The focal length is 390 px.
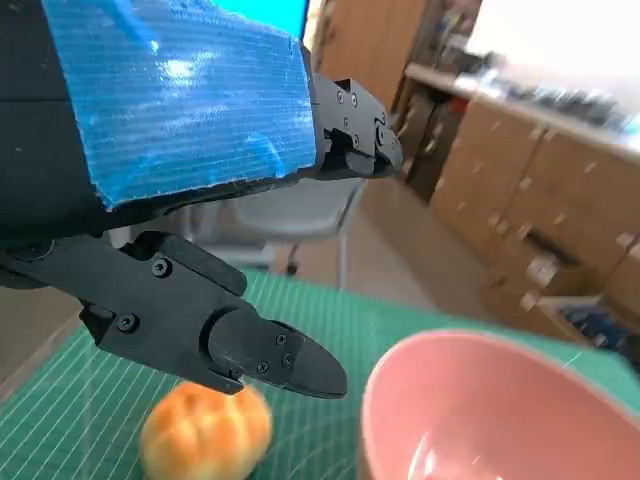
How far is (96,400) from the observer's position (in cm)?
27.0

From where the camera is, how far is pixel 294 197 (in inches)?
43.39

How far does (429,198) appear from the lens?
2.907 metres

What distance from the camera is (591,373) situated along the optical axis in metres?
0.441

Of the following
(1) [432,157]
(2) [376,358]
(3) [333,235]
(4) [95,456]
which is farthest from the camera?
(1) [432,157]

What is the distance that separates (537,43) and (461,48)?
2.342 feet

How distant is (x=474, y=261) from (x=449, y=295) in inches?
19.87

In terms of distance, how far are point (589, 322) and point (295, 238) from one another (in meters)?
1.162

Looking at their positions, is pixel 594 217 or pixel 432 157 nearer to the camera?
pixel 594 217

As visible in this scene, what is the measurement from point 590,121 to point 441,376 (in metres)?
2.225

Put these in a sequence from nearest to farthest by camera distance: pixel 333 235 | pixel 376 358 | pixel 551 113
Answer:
pixel 376 358 < pixel 333 235 < pixel 551 113

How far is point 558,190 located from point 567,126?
313 millimetres

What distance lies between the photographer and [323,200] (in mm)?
1148

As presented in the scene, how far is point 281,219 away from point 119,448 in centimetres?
89.7

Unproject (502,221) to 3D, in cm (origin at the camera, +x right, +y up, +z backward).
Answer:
(98.4, 11.2, -209.2)

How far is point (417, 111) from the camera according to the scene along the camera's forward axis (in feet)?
10.352

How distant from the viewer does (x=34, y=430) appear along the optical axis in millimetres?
242

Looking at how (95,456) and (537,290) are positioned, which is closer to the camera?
(95,456)

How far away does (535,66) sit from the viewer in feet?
7.947

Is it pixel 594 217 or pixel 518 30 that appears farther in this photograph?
pixel 518 30

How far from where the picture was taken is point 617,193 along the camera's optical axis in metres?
1.587

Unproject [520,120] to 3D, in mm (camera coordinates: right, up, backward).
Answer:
(1070, 647, -2064)

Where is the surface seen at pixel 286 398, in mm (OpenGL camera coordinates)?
(-26, -125, -312)
